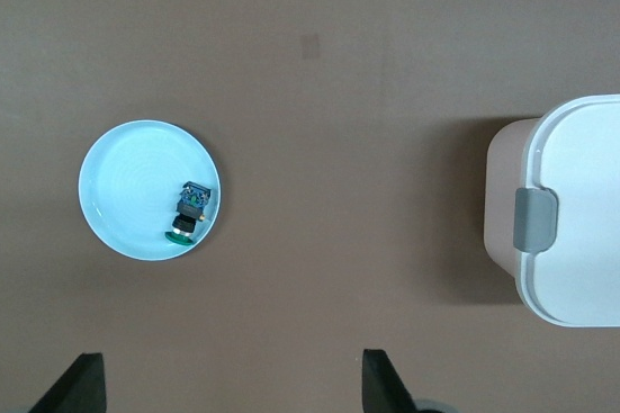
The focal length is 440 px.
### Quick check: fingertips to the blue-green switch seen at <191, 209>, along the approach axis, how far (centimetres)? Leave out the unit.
39

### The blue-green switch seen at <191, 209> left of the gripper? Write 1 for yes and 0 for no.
1

